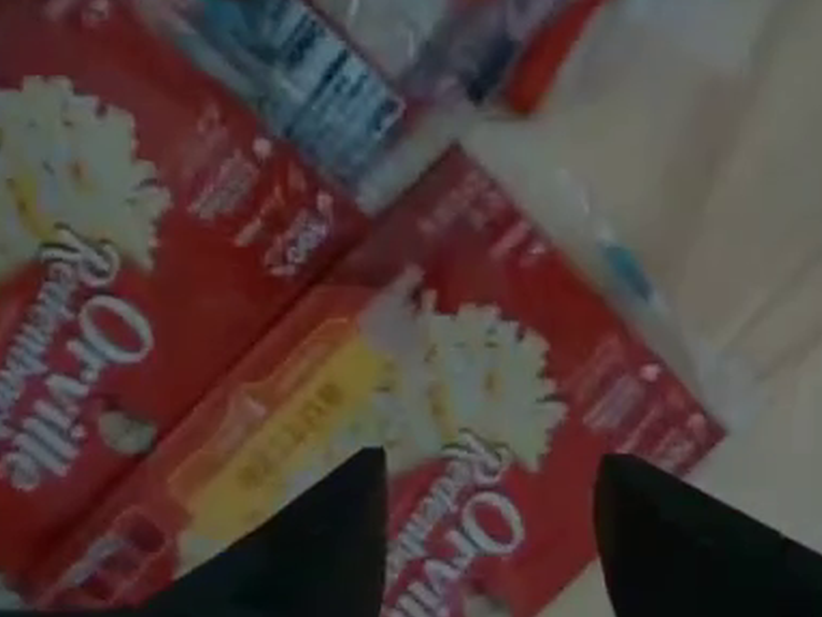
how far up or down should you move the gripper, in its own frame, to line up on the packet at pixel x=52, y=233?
Move 26 mm up.
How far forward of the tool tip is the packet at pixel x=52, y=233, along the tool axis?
Looks like 83 mm.
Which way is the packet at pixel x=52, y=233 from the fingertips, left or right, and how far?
About 110 mm to the left, I think.
